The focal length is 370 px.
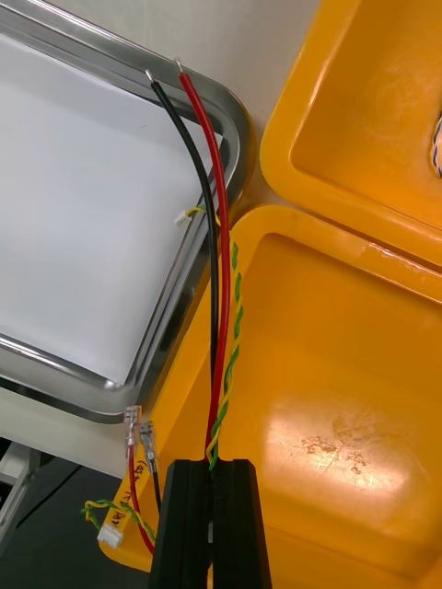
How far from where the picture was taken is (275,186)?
183mm

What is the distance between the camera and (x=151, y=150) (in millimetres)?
241

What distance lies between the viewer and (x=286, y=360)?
0.957 feet

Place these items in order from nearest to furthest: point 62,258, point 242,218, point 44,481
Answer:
point 242,218
point 62,258
point 44,481

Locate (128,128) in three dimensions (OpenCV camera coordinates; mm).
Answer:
(-56, -109, 237)

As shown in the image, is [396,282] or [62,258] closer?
[396,282]

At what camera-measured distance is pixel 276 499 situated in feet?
1.129

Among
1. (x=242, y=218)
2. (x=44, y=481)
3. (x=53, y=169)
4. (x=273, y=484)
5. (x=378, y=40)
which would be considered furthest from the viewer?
(x=44, y=481)

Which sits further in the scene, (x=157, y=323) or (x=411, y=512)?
(x=411, y=512)

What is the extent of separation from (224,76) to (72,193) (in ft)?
0.421

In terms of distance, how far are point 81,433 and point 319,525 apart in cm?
24.8

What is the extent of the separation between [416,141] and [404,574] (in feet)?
1.372

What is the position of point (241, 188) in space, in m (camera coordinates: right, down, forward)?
(0.018, -0.065, 0.224)

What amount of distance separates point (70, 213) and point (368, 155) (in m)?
0.208

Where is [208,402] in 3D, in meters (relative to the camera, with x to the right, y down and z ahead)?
(-0.004, 0.093, 0.310)

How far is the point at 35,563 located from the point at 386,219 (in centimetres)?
113.8

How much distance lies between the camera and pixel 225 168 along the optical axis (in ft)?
0.757

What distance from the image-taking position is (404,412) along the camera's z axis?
0.302 metres

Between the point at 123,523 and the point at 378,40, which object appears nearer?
the point at 378,40

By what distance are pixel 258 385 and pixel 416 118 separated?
220 millimetres

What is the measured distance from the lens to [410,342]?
279 millimetres

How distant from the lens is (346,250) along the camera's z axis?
0.193 m

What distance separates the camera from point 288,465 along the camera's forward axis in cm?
32.9
